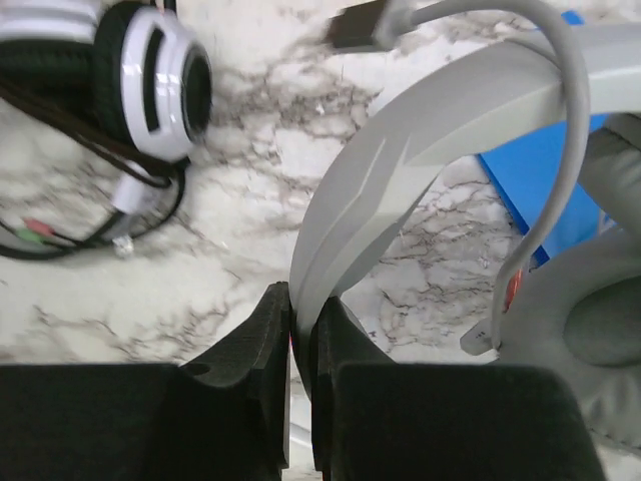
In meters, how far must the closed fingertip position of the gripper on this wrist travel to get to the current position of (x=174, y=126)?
0.166

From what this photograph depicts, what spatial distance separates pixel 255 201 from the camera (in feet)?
1.072

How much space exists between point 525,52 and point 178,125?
219 mm

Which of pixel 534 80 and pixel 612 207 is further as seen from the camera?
pixel 612 207

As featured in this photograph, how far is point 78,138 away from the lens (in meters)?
0.247

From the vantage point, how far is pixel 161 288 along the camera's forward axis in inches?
12.41

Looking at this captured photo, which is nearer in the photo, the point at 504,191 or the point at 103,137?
the point at 103,137

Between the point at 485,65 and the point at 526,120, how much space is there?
1.7 centimetres

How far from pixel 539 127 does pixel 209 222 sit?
27.6 centimetres

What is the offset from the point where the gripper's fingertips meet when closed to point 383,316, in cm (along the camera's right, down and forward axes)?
(5.6, 4.0, 18.0)

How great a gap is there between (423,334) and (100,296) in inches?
10.43

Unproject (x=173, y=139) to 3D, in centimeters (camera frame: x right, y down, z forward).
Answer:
(-9.9, -7.0, 25.8)

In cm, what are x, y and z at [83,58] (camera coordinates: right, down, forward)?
(-14.1, -10.9, 22.7)

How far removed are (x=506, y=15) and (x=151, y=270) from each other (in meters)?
0.388

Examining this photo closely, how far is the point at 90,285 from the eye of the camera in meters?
0.310

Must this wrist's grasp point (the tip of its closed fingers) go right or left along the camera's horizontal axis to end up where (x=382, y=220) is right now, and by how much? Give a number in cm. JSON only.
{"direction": "right", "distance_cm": 2.1}

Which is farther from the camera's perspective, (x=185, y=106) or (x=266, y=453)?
(x=185, y=106)

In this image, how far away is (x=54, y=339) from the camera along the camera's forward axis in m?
0.305

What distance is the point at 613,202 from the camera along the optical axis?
0.366 ft

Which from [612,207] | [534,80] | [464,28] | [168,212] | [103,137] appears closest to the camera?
[534,80]

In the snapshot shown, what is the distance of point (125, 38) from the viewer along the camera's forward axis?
0.225 meters

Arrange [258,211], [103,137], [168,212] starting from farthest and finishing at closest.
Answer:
1. [258,211]
2. [168,212]
3. [103,137]

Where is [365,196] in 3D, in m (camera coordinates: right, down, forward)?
(0.010, -0.012, 0.095)

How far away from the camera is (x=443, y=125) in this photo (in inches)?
3.43

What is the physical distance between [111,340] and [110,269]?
0.056 metres

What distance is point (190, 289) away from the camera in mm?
317

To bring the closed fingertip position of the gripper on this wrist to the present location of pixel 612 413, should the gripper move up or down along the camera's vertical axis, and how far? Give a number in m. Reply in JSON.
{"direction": "down", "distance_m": 0.050}
